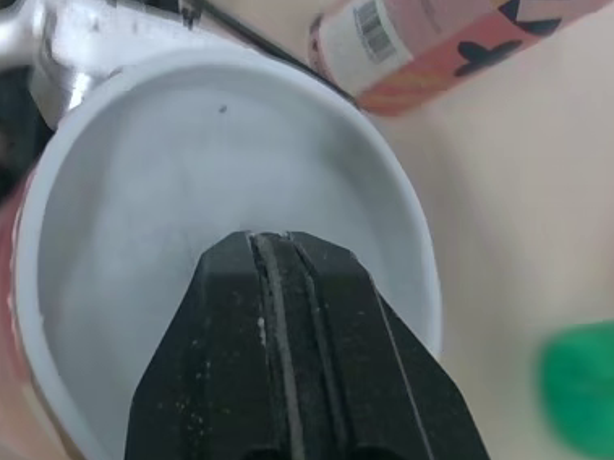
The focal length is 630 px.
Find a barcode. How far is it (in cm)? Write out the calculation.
Location: (378, 41)
Endpoints: (362, 5), (385, 59)
Size in the image = √((385 − 362)² + (59 − 5)²) = 59 px
Physical size ≈ 2.6 cm
Distance from the camera = focal length × physical size / size in the image = 630 × 2.6 / 59 = 27.8 cm
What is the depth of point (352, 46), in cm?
27.9
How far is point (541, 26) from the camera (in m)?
0.224
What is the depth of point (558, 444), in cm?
30.8
